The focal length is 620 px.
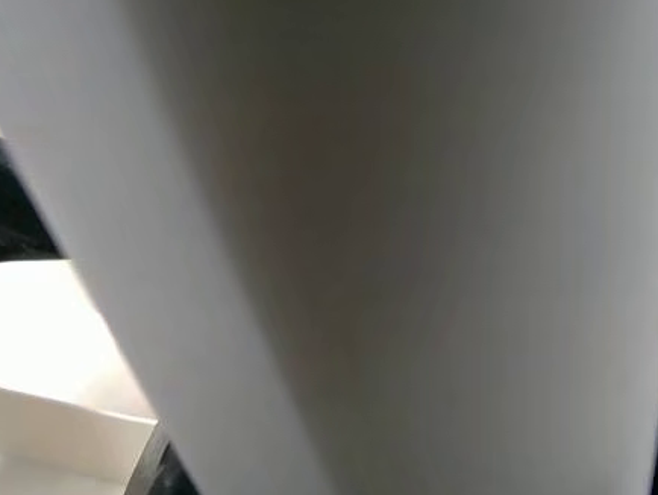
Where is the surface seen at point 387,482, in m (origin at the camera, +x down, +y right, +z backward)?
(0.023, 0.006, -0.061)

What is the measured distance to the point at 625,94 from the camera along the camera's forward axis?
4.6 centimetres

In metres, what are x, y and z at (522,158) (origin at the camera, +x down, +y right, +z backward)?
(-0.007, 0.015, -0.047)

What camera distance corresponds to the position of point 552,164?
1.86 inches

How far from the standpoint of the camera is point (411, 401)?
0.184 feet

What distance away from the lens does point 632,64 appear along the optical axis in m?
0.045

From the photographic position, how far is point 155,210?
5.0 centimetres

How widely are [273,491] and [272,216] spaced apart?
0.032m

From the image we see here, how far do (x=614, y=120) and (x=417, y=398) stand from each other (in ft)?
0.096

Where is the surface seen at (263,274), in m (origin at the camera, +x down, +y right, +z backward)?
(0.002, -0.005, -0.051)

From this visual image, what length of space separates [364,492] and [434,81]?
41 millimetres

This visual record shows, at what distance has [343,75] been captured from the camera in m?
0.043

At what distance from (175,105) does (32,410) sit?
17.4 centimetres

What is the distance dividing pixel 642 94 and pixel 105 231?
4.5 centimetres

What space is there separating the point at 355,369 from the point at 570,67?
0.100 ft

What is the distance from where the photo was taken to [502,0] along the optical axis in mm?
42

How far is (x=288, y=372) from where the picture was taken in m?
0.056

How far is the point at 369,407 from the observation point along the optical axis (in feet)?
0.186
